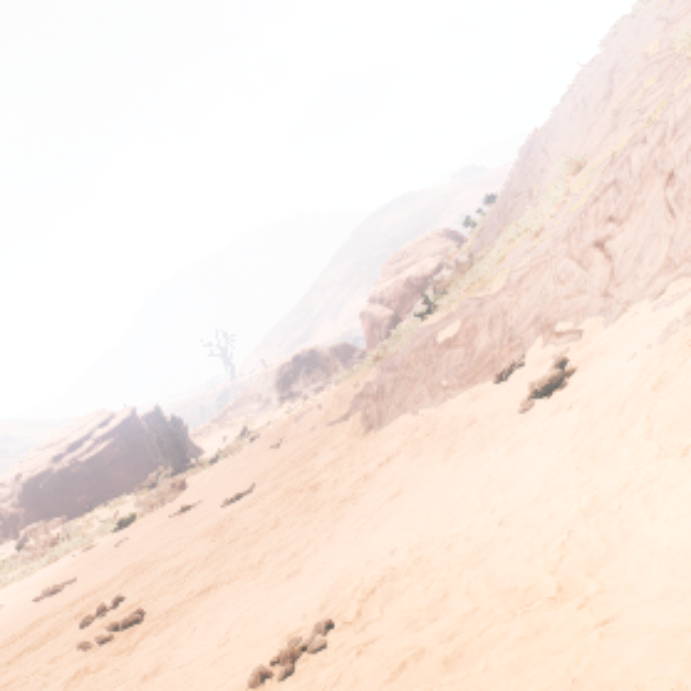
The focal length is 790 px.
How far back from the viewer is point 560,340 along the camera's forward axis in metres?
9.12

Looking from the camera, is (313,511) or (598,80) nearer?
(313,511)

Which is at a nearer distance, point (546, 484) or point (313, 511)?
point (546, 484)

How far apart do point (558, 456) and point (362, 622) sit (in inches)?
75.8

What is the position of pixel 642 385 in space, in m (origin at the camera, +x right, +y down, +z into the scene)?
(2.09, 0.24, 5.85)

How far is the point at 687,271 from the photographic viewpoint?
22.9 ft

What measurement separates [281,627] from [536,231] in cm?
792

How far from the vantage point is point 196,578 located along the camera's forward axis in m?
8.40

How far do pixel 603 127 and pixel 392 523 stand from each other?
927 centimetres

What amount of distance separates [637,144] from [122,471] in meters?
39.2

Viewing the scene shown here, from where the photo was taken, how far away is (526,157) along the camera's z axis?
16.6 m

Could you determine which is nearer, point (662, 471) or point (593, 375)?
point (662, 471)

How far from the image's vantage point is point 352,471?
10248 mm

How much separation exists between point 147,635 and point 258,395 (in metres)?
48.6

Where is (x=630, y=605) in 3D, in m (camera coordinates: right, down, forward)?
(1.10, 0.99, 3.35)

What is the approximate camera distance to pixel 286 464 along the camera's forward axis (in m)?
13.5

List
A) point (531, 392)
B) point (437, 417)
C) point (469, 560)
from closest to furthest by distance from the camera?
1. point (469, 560)
2. point (531, 392)
3. point (437, 417)

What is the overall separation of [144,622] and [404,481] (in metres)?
2.72

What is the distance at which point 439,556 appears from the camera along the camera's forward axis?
5227 mm

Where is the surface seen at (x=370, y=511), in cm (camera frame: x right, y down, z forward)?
(20, 146, 751)

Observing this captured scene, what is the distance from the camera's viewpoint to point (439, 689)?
11.0 feet

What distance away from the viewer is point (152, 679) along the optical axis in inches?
218

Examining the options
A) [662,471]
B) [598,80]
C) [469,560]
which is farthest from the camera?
[598,80]
